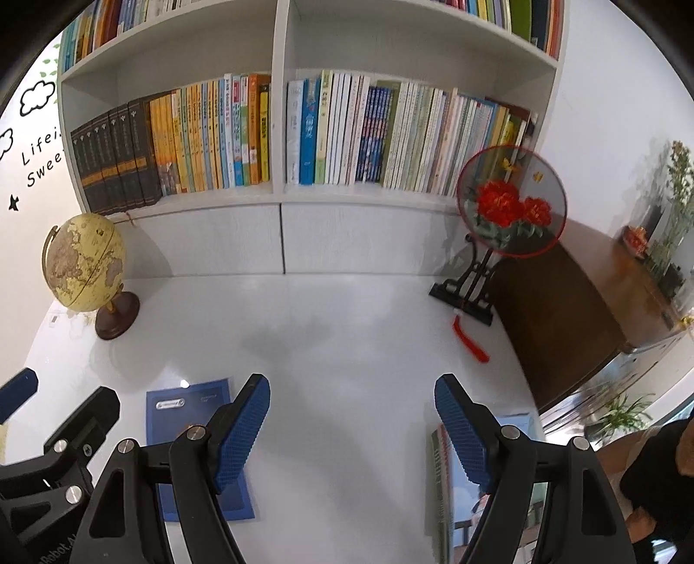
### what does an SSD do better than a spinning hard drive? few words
reads and writes data faster

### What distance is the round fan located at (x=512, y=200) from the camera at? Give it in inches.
about 14.4 inches

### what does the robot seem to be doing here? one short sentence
It seems to be getting ready to handle the books or other items on the desk.

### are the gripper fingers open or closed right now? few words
open, nothing between them

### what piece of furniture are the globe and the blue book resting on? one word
Desk

